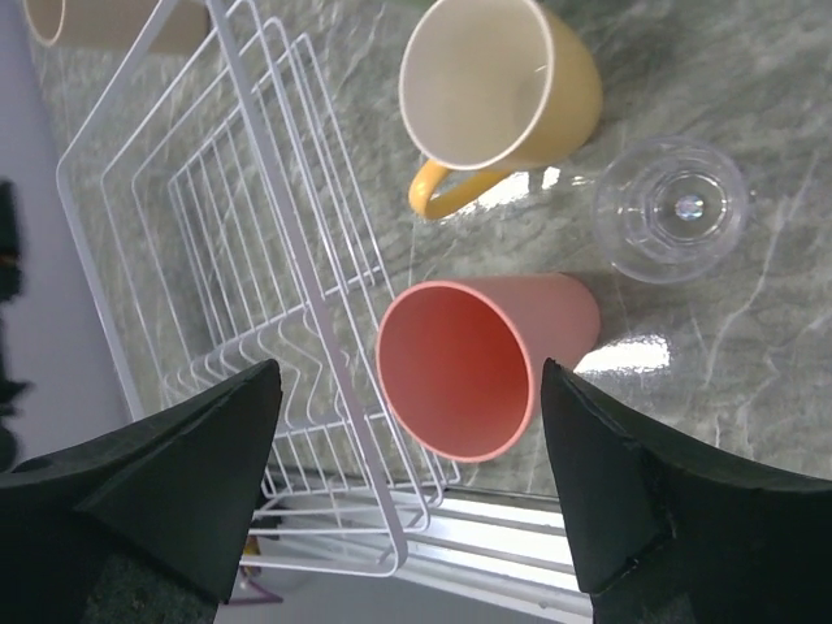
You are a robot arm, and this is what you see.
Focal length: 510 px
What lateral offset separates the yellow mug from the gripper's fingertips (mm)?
49 millimeters to the right
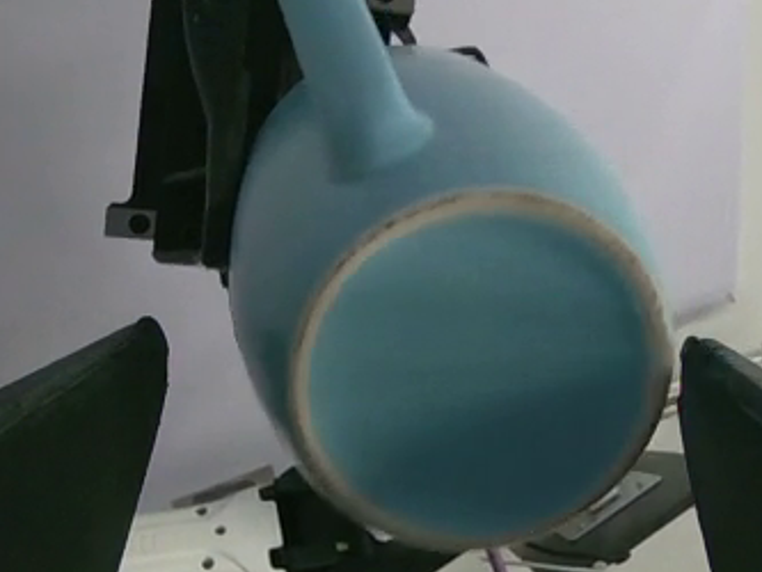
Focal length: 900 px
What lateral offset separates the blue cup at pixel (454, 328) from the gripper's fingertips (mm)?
6 millimeters to the right
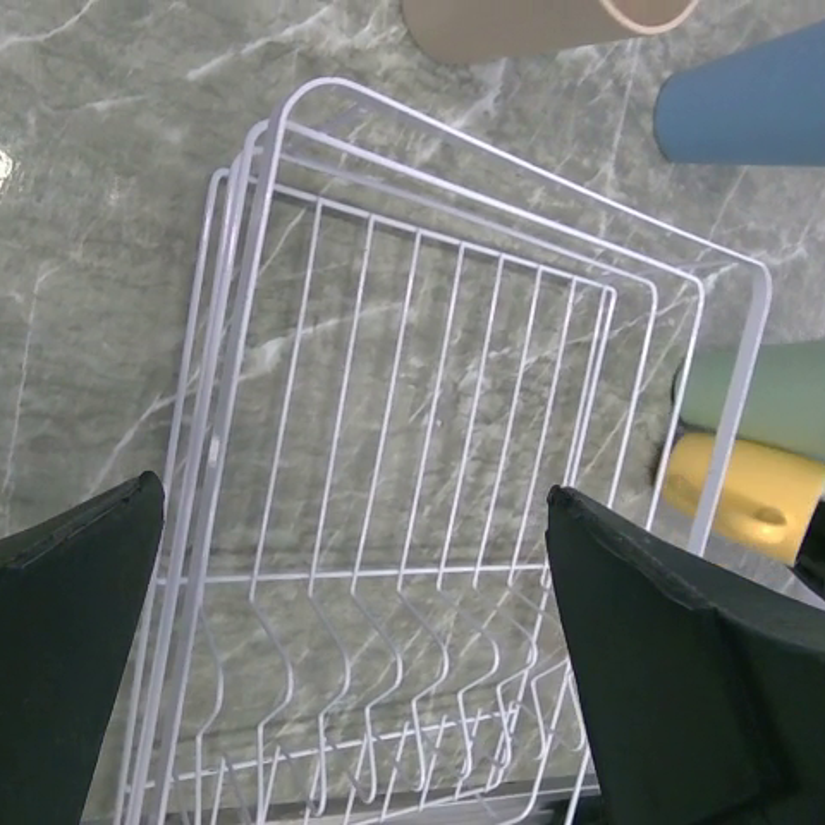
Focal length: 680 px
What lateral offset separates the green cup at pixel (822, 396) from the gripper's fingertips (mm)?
293 millimeters to the right
